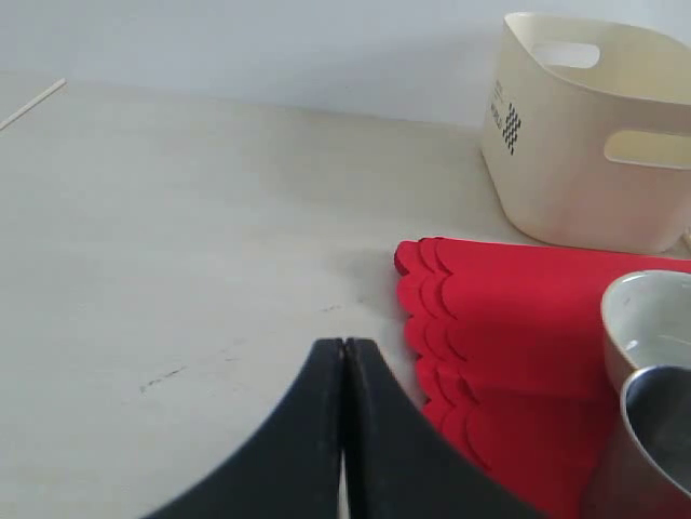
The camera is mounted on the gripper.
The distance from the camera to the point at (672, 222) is 44.5 cm.
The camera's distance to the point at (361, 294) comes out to 39.7 cm.
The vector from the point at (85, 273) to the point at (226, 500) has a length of 37.2 cm.
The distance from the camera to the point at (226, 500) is 6.1 cm.
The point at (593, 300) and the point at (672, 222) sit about 11.3 cm from each other.
